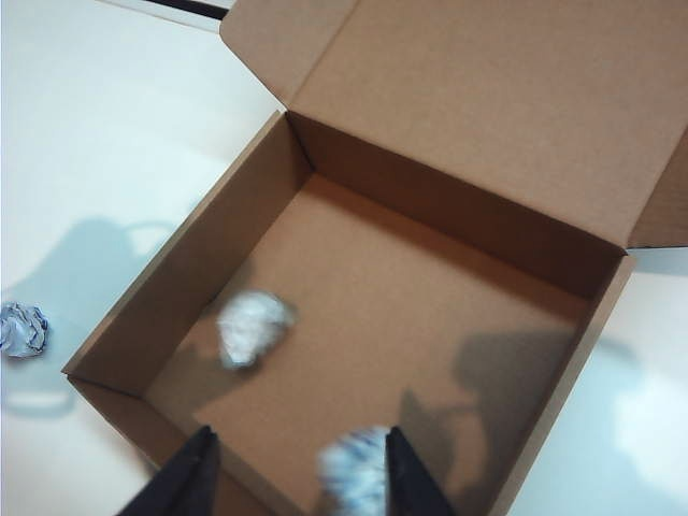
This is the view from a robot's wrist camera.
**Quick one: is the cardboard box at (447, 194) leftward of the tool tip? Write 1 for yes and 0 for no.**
0

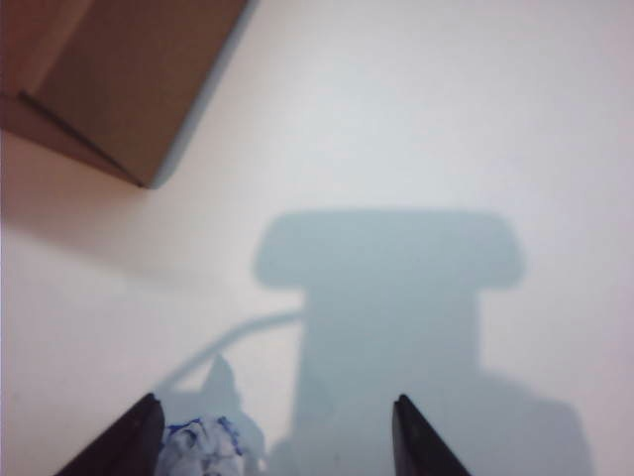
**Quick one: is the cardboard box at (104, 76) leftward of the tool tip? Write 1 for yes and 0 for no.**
1

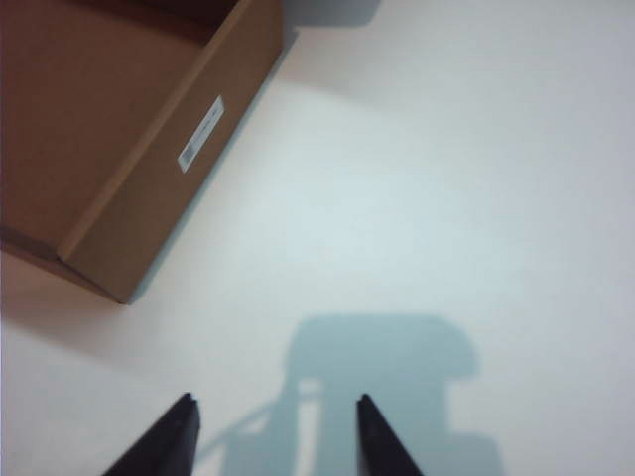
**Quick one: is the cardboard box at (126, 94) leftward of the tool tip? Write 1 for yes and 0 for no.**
1

